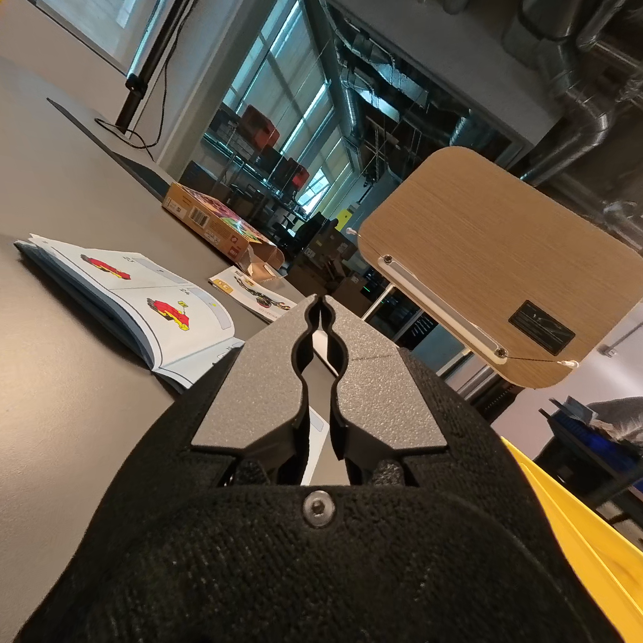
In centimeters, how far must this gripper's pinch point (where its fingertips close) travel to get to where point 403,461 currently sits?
10.4

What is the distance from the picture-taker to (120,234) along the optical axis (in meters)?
0.292

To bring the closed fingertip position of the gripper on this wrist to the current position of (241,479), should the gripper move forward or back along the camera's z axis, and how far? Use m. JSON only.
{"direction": "back", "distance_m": 0.095}

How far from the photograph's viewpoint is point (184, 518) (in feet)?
0.160

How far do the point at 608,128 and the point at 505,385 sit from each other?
2.034 metres

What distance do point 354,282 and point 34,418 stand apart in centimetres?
400.3

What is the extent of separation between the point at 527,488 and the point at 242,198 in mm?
4636

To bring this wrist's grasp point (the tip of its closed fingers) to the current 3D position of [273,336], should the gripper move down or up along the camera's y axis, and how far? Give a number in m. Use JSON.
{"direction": "down", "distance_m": 0.019}

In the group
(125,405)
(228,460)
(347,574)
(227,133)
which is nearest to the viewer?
(347,574)

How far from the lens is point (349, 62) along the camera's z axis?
359.1 centimetres

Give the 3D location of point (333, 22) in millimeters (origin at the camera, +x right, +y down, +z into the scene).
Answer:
(130, -3348, 3025)

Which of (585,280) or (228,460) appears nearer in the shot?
(228,460)

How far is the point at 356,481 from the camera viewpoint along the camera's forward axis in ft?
0.744

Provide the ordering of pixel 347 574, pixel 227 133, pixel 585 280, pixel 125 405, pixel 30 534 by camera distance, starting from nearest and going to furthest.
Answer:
pixel 347 574, pixel 30 534, pixel 125 405, pixel 585 280, pixel 227 133

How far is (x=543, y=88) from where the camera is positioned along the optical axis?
2137mm

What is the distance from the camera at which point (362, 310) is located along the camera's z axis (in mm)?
2884

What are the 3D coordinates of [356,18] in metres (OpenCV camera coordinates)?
(0.317, -2.717, 2.420)

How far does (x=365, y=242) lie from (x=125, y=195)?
1.151 feet

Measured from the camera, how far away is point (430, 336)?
15.441ft

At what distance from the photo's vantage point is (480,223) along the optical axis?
0.394 meters

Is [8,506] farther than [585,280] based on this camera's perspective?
No

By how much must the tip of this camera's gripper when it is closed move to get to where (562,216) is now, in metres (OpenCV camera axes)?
(0.337, -0.133, 0.223)

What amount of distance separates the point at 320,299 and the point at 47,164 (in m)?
0.391

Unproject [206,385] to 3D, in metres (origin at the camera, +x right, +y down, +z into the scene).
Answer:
(-0.035, 0.019, 0.081)

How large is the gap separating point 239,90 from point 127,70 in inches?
59.49

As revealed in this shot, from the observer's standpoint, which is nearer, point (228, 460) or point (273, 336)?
point (228, 460)

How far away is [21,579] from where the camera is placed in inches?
3.46
